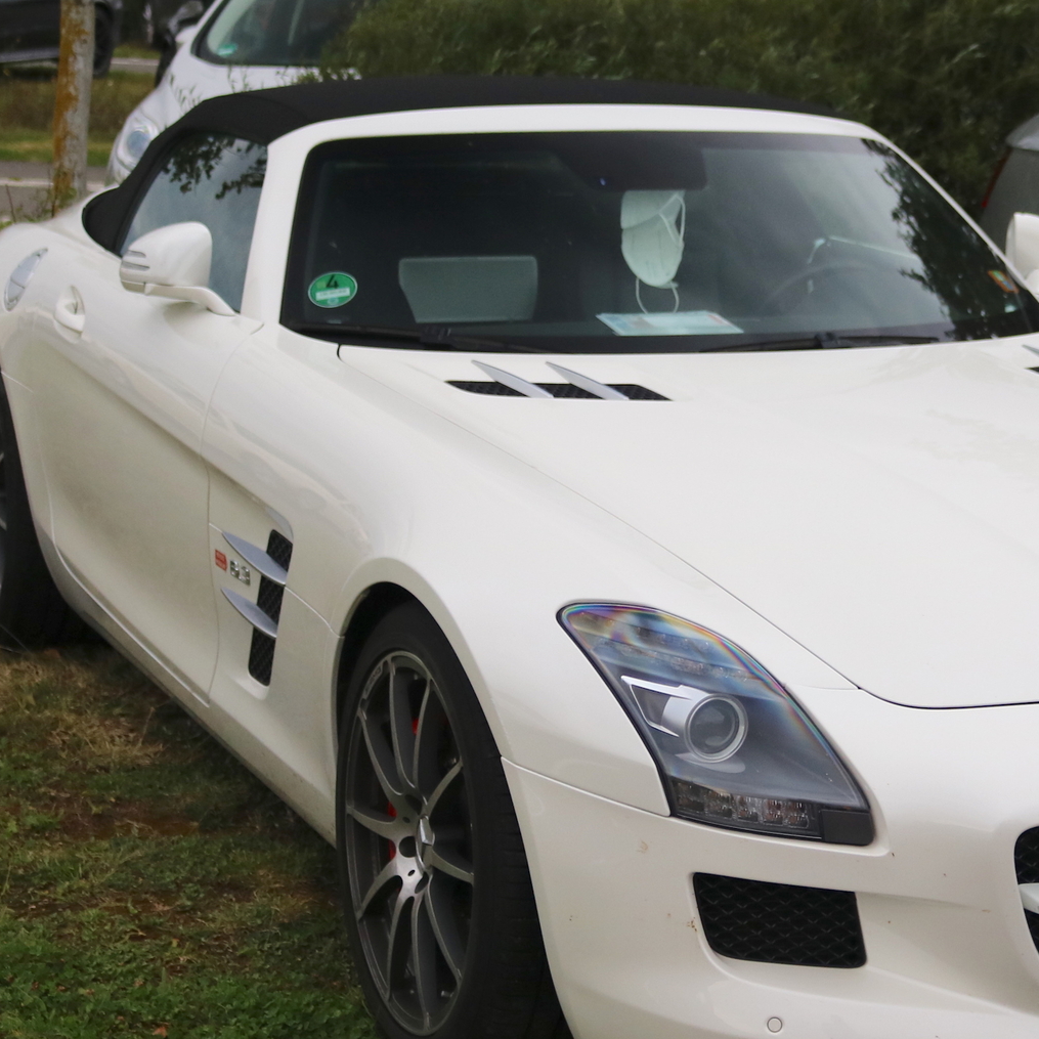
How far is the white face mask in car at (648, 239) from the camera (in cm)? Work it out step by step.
Edge pixels: (653, 189), (649, 285)
Physical span ≈ 18.3 cm
Span in pixels = √((653 − 649)² + (285 − 189)²) = 96 px
Focal length ≈ 2420 px
Distance from the camera = focal length × physical span ÷ span in pixels = 2420 × 18.3 ÷ 96 = 461.3 cm
